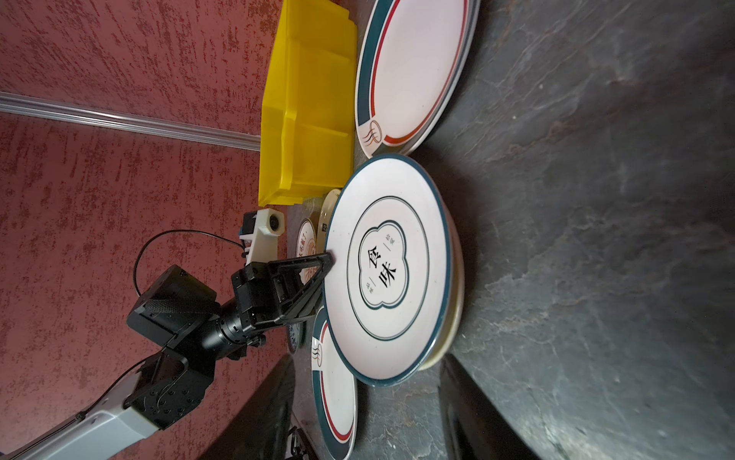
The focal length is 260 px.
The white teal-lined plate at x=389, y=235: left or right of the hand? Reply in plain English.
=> Measured against the claw, the white teal-lined plate at x=389, y=235 lies right.
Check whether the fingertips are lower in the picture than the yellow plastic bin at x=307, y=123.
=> Yes.
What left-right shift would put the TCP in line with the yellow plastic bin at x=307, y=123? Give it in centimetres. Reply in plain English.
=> The side offset from the fingertips to the yellow plastic bin at x=307, y=123 works out to 6.5 centimetres to the left.
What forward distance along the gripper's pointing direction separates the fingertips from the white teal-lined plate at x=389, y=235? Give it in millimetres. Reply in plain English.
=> Along the gripper's pointing direction, the white teal-lined plate at x=389, y=235 lies ahead of the fingertips by 144 millimetres.
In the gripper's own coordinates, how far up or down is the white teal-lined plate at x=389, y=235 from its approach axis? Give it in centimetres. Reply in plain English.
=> For the arm to point straight at the white teal-lined plate at x=389, y=235, its up/down shift in the gripper's own frame is 2.7 centimetres down.
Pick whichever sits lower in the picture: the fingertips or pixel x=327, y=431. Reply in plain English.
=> Pixel x=327, y=431 is lower in the picture.
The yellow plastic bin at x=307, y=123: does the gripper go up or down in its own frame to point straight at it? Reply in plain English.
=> For pointing at the yellow plastic bin at x=307, y=123, the required vertical shift in the end effector's frame is up.
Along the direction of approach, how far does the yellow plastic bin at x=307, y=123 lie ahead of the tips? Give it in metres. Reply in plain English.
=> The fingertips would draw level with the yellow plastic bin at x=307, y=123 after a forward move of 0.281 metres.
